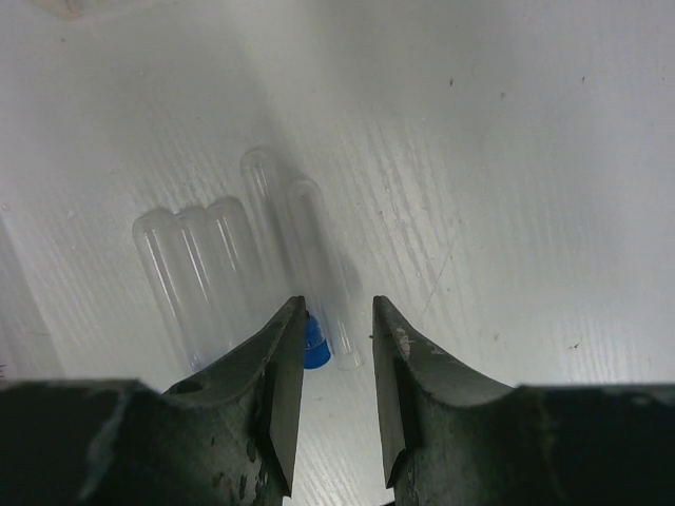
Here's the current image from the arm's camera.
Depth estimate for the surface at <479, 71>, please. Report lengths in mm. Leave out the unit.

150

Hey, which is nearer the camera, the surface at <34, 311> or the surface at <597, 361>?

surface at <34, 311>

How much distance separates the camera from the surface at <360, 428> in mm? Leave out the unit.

183

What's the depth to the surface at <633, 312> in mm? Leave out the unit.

186

